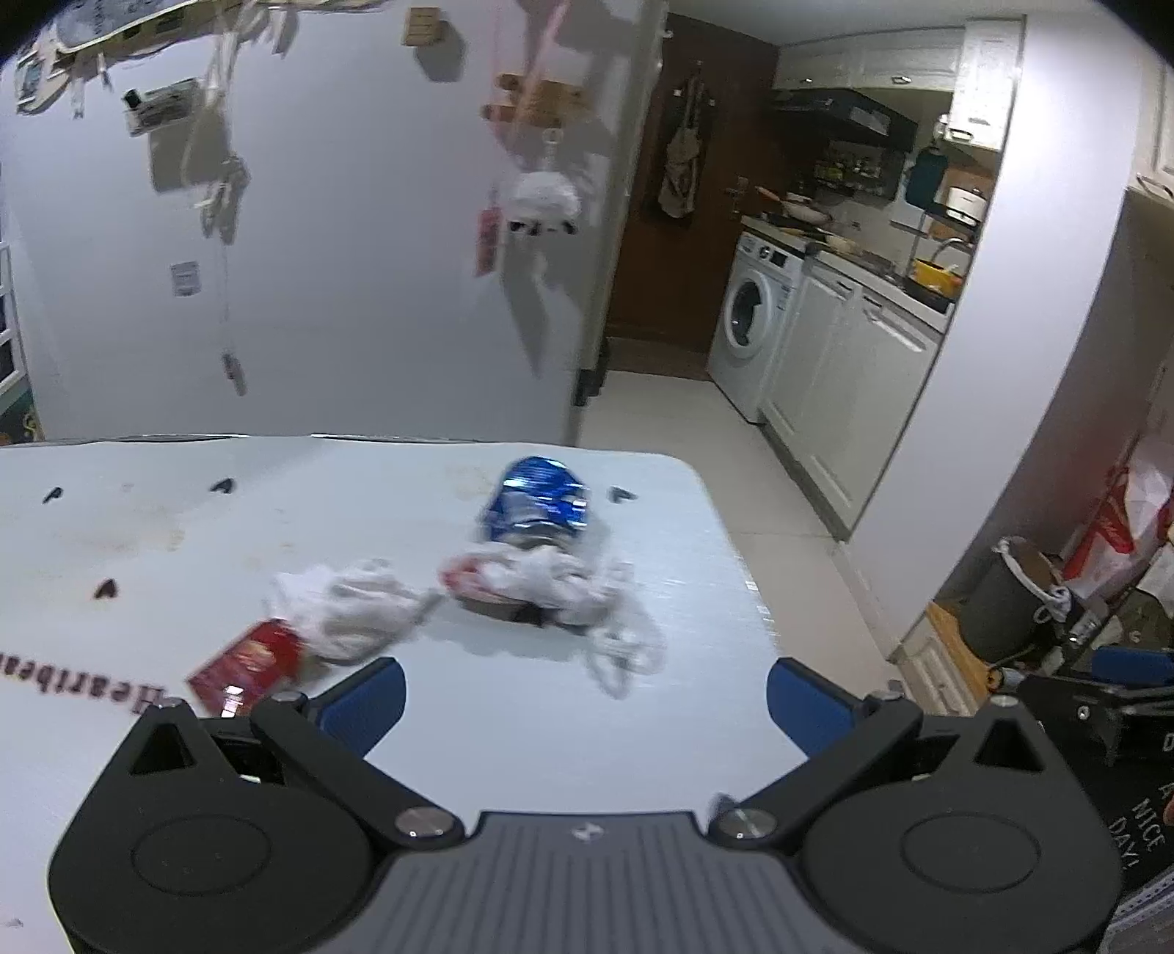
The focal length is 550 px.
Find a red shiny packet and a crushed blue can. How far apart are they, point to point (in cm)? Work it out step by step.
Red shiny packet: pixel (258, 664), depth ≈ 31.5 cm
Crushed blue can: pixel (540, 505), depth ≈ 45.2 cm
Offset in the image plane ≈ 21.5 cm
Depth offset = 45.2 − 31.5 = 13.7 cm
Straight-line distance = √(offset in the image plane² + depth offset²) = √(21.5² + 13.7²) = 25.5 cm
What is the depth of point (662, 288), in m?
2.822
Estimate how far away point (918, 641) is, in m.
1.359
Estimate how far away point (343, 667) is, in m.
0.361
